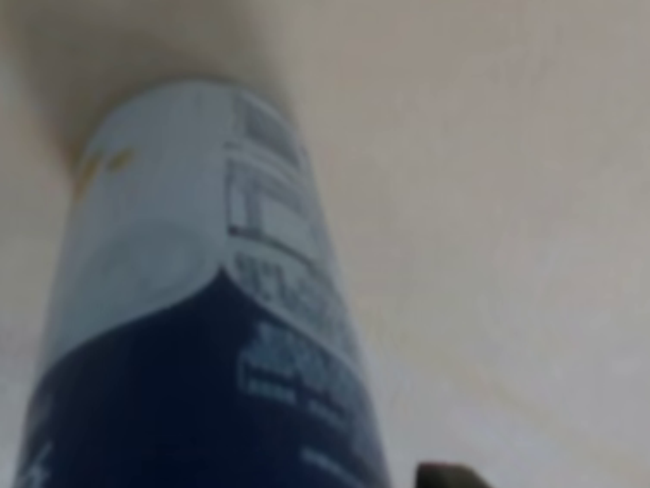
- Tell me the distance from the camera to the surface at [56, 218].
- 24.2 centimeters
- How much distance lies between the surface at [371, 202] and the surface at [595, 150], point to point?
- 5.4 centimeters
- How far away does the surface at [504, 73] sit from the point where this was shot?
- 24.7 centimeters
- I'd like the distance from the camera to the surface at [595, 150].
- 25.9 centimeters
